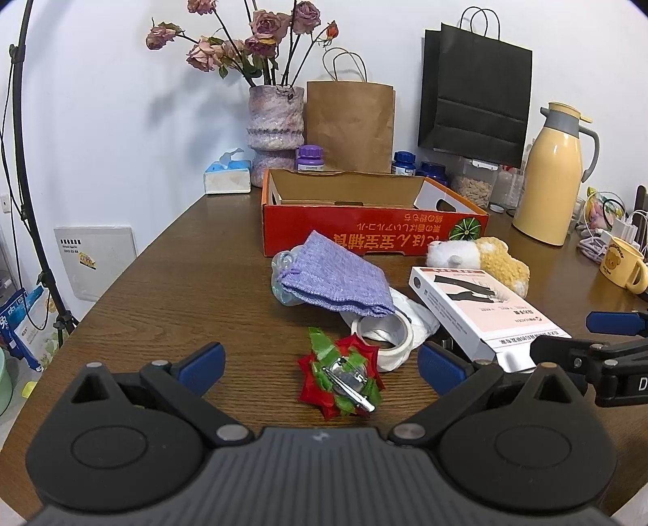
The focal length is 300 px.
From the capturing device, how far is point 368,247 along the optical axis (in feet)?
1.314

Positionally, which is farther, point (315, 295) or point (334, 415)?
point (315, 295)

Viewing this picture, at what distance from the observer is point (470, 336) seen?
0.201 m

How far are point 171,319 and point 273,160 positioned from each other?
0.480 meters

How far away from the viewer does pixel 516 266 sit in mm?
307

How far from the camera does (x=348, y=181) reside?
0.579m

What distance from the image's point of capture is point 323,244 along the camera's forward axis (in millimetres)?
315

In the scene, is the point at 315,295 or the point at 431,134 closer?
the point at 315,295

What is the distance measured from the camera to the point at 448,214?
0.390 meters

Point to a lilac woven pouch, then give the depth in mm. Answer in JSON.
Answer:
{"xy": [336, 279], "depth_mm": 267}

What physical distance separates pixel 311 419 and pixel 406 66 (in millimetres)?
787

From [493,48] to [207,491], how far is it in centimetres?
84.3

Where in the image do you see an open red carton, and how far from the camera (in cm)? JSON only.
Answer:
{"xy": [373, 231], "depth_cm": 38.8}

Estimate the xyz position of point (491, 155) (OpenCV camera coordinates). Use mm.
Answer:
(410, -279, 612)

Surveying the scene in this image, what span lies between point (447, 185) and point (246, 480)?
0.804 meters

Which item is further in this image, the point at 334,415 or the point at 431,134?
the point at 431,134

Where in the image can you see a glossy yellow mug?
[624, 265]

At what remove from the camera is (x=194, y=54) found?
423 millimetres

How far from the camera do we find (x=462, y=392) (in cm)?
7.5

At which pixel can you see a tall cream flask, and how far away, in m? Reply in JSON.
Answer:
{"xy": [555, 178], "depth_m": 0.471}

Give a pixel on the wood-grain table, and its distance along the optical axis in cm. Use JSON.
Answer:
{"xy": [195, 283], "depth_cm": 32.7}

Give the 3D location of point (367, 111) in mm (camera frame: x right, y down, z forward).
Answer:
(104, -365, 622)
